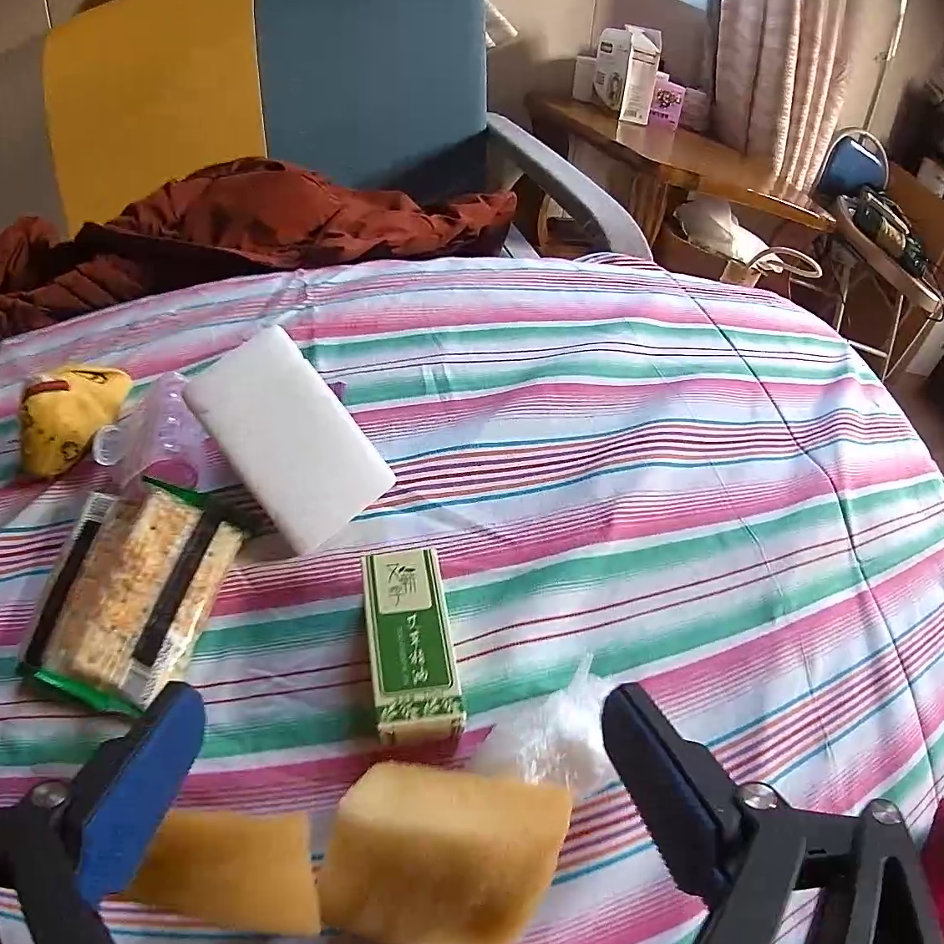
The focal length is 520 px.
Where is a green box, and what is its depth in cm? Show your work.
Location: (413, 649)
Edges: (367, 649), (452, 639)
Size in the image = sqrt((452 - 367)**2 + (649 - 639)**2) = 86 px
Real size ~ 3.1 cm
Distance from the camera = focal length * real size / size in the image = 520 * 3.1 / 86 = 18.7 cm
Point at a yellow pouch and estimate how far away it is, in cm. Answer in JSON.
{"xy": [71, 419], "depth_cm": 23.3}
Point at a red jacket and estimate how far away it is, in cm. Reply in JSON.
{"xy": [238, 231], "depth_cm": 41.2}
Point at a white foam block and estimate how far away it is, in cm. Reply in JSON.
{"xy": [292, 440], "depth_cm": 22.3}
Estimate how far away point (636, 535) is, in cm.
24.1
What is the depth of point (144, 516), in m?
0.21
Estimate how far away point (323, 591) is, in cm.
22.8
